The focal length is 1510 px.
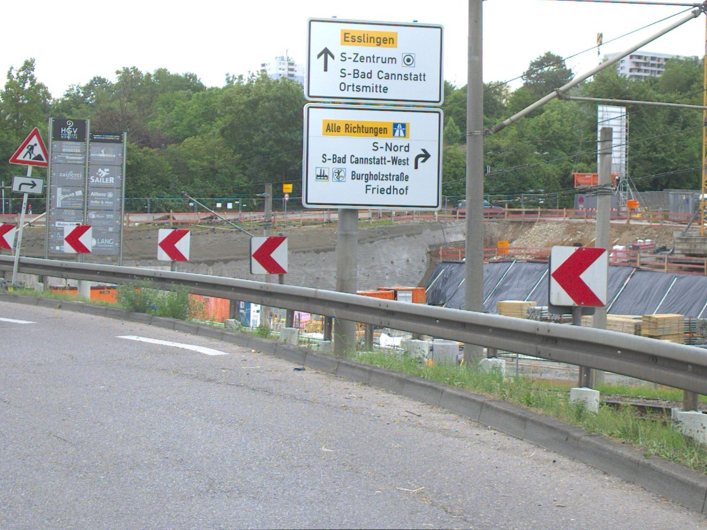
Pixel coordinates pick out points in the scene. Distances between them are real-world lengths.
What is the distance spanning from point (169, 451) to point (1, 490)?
1710 mm

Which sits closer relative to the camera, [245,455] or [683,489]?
[683,489]

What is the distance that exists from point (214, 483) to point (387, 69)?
10.2 metres

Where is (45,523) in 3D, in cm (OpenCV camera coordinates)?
(-163, 136, 800)

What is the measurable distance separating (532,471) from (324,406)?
3.83 m

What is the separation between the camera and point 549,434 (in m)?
10.6

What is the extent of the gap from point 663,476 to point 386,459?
2.06 m

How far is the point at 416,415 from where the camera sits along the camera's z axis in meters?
12.4

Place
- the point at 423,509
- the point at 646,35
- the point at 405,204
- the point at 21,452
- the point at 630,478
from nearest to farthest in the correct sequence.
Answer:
1. the point at 423,509
2. the point at 630,478
3. the point at 21,452
4. the point at 405,204
5. the point at 646,35

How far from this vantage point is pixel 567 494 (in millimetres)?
8629

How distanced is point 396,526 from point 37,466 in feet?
9.94

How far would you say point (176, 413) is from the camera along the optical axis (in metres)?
12.6

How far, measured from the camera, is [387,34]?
18.6 metres

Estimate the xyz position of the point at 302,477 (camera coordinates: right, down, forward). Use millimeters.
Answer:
(-319, 1304, 9367)

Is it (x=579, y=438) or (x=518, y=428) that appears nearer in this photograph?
(x=579, y=438)

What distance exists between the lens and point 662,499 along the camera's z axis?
845 cm

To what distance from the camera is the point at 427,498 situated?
850cm

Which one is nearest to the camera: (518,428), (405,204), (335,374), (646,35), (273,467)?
(273,467)

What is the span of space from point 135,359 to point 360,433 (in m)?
6.76

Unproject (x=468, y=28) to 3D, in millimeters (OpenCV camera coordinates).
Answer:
(1432, -2936, 18906)

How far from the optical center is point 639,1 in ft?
63.4

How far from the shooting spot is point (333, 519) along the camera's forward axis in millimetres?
7938

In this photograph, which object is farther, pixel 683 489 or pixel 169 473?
pixel 169 473
